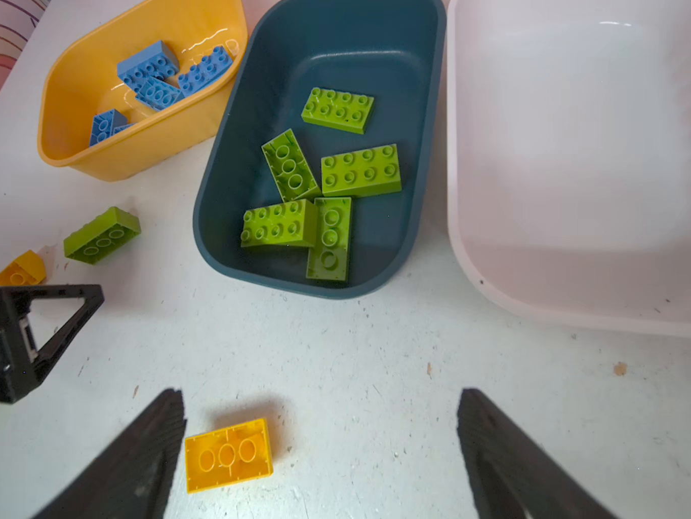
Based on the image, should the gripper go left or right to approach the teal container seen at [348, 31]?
right
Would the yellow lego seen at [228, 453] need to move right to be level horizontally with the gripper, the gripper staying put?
Yes
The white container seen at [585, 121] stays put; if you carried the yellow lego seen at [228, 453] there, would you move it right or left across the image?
right
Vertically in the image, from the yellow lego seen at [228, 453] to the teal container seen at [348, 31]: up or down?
up
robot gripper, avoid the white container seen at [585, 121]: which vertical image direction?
down
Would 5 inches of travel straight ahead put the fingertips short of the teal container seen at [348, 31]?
Yes
